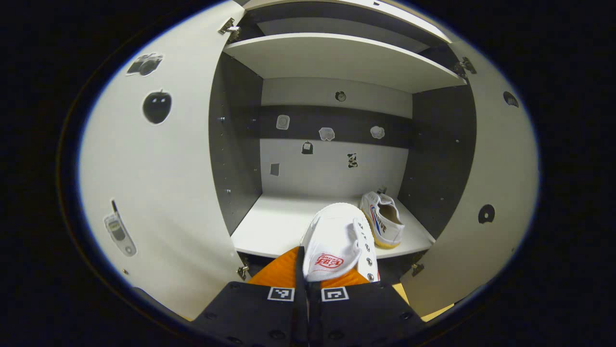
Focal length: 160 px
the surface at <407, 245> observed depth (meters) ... 0.266
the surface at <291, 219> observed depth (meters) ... 0.387
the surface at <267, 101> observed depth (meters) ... 0.401
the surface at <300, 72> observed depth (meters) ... 0.332
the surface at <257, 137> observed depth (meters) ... 0.422
